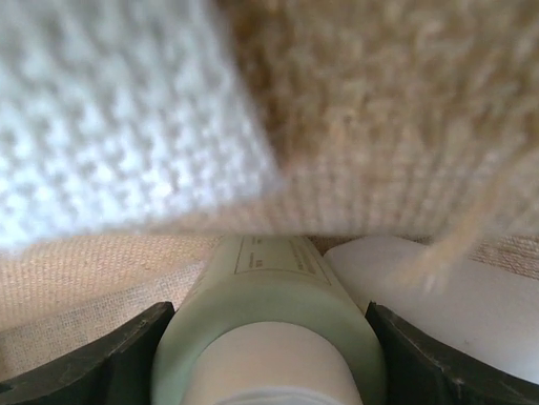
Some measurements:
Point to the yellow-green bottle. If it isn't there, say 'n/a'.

x=262, y=305

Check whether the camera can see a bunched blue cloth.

No.

